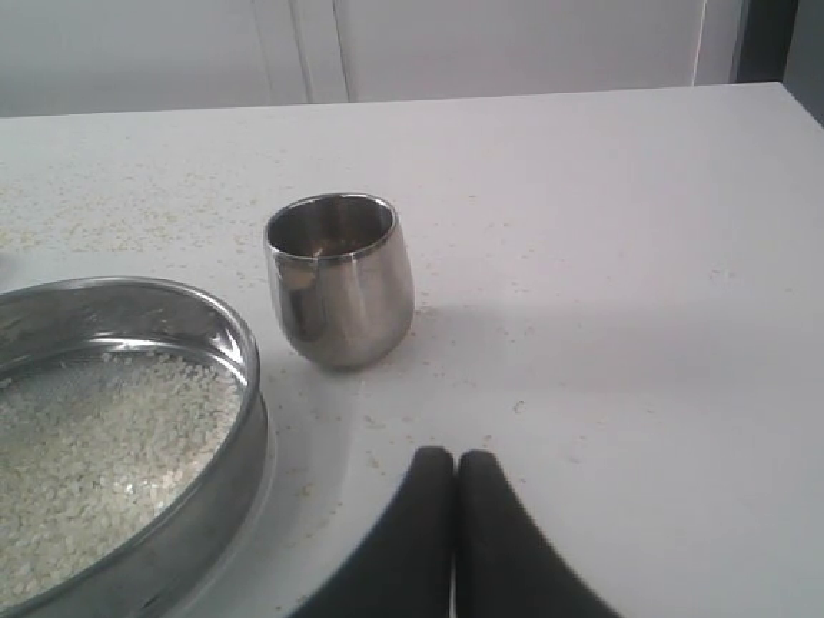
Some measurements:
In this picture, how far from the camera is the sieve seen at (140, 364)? 15 inches
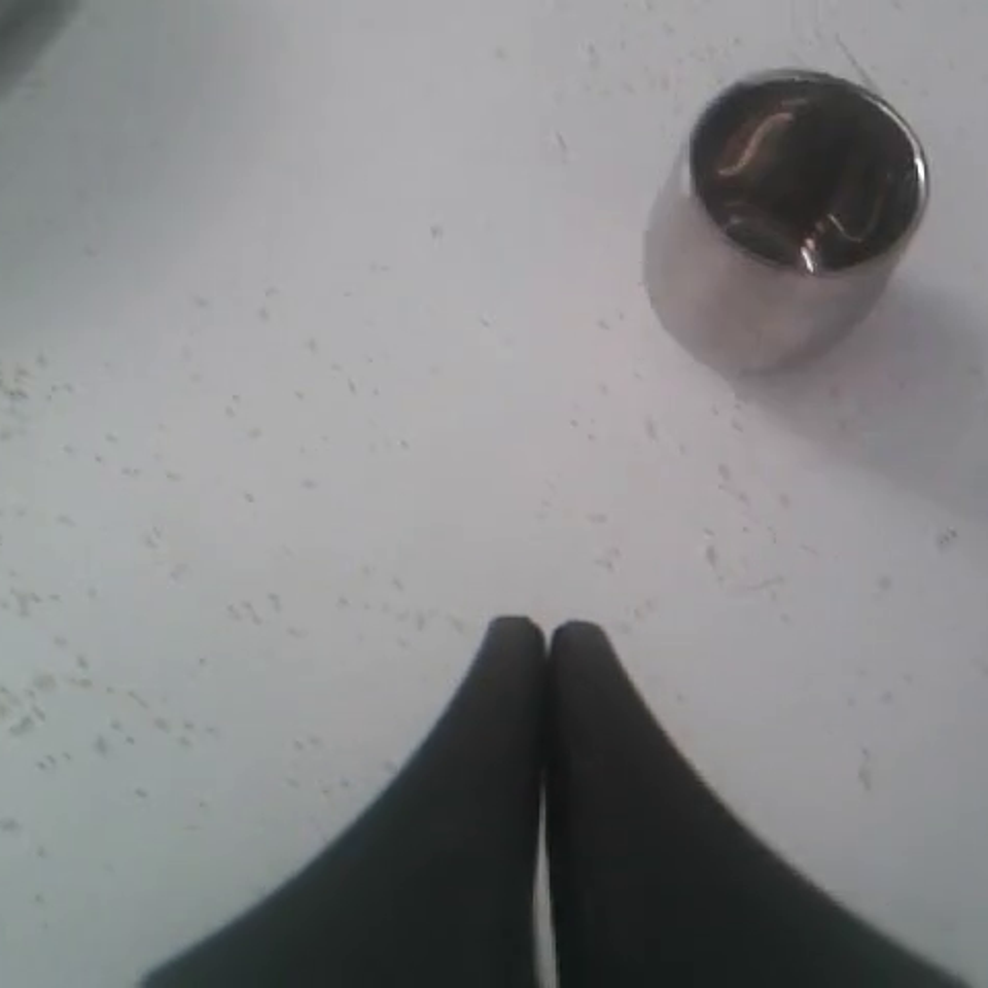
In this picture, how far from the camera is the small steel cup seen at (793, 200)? 13 inches
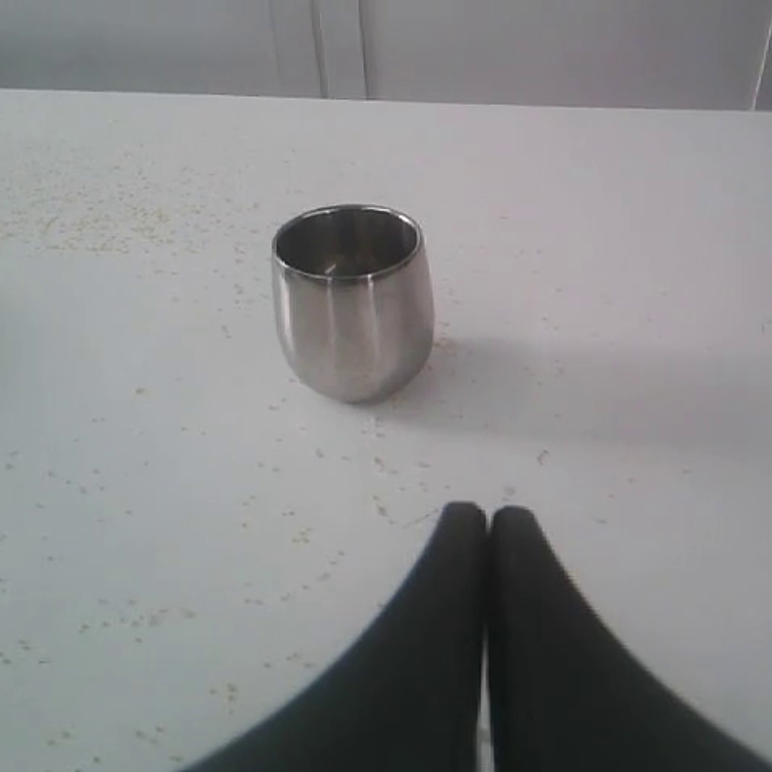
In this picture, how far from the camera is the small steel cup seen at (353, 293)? 14 inches
